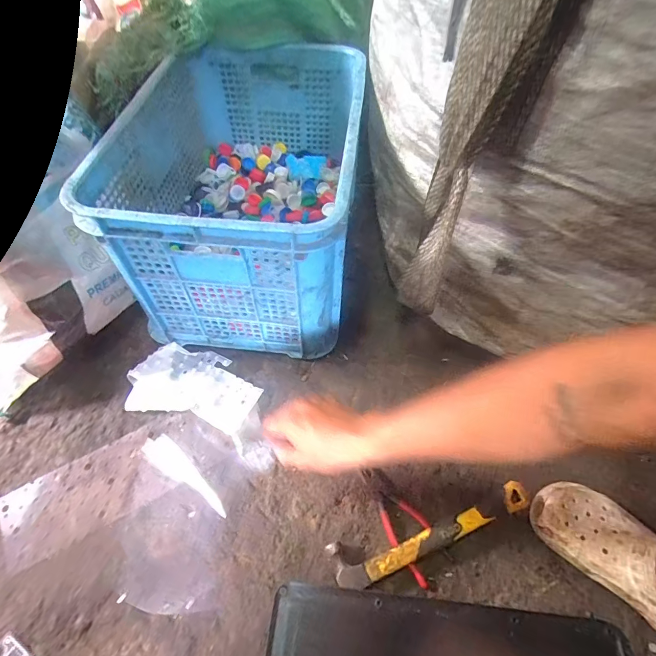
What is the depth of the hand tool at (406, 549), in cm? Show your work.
Edges: (335, 582), (494, 518)
True size across the line of sight ≈ 22.9 cm
Apparent size = √((494 − 335)² + (582 − 518)²) = 171 px
Focal length ≈ 390 px
Depth = focal length × true size / apparent size = 390 × 22.9 / 171 = 52.2 cm
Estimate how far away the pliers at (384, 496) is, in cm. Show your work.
Edges: (379, 469), (427, 590)
True size across the line of sight ≈ 18.7 cm
Apparent size = √((427 − 379)² + (590 − 469)²) = 130 px
Depth = focal length × true size / apparent size = 390 × 18.7 / 130 = 56.1 cm
